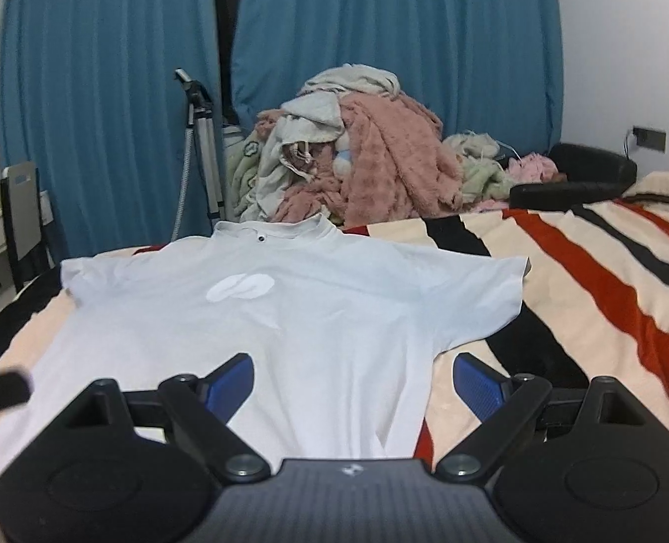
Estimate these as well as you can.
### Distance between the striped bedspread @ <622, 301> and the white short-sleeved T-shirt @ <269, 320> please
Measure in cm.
50.7 centimetres

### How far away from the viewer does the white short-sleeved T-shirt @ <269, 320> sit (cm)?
43.9 centimetres

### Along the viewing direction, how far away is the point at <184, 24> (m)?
1.380 metres

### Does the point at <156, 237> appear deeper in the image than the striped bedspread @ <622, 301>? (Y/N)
Y

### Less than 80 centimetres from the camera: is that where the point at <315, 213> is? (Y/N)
N

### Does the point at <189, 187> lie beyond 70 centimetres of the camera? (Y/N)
Y

